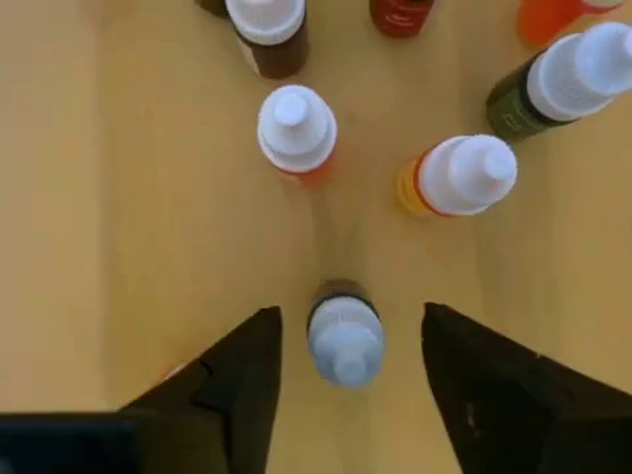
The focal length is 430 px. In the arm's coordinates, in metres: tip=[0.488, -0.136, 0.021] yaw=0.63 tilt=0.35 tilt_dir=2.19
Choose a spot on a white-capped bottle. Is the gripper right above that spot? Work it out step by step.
White-capped bottle: pixel (344, 339)
Spot straight below the gripper: (348, 315)
Error right in the image ≈ -0.004 m
Error up in the image ≈ 0.002 m
Image right, in the arm's axes = (cos(yaw), sin(yaw)) = (cos(0.63), sin(0.63)) = (0.808, 0.589)
Image up, in the arm's axes = (-sin(yaw), cos(yaw)) = (-0.589, 0.808)
Move = error right × image right + error up × image up = -0.004 × (0.808, 0.589) + 0.002 × (-0.589, 0.808) = (-0.004, -0.001) m
Goal = tip + move = (0.488, -0.136) + (-0.004, -0.001) = (0.484, -0.137) m
Length of the move = √((-0.004)² + (-0.001)²) = 0.004 m
Lined up (within 0.02 m)? 0.004 < 0.02, so yes
